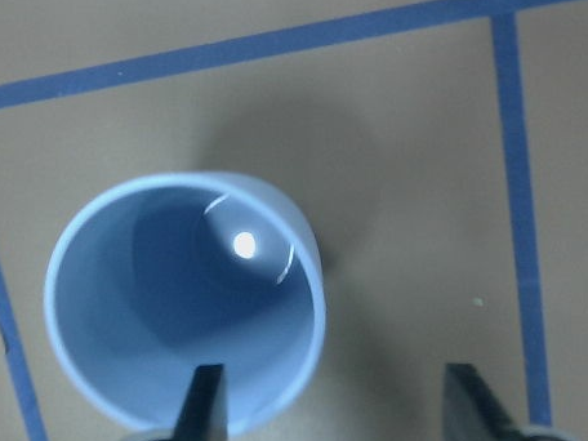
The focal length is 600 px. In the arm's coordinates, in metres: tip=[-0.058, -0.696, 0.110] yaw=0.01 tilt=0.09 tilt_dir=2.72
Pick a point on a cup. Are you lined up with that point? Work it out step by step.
Cup: at (181, 271)
Spot straight below the gripper: (344, 293)
Offset right in the picture ≈ -0.070 m
Offset up in the picture ≈ 0.012 m
Picture right, in the arm's axes = (cos(yaw), sin(yaw)) = (cos(0.01), sin(0.01)) = (1.000, 0.010)
Picture up, in the arm's axes = (-sin(yaw), cos(yaw)) = (-0.010, 1.000)
Move = offset right × picture right + offset up × picture up = -0.070 × (1.000, 0.010) + 0.012 × (-0.010, 1.000) = (-0.070, 0.011) m
Target = tip + move = (-0.058, -0.696) + (-0.070, 0.011) = (-0.128, -0.685) m
Length of the move = √((-0.070)² + 0.011²) = 0.071 m
Lined up (within 0.02 m)? 0.071 ≥ 0.02, so no
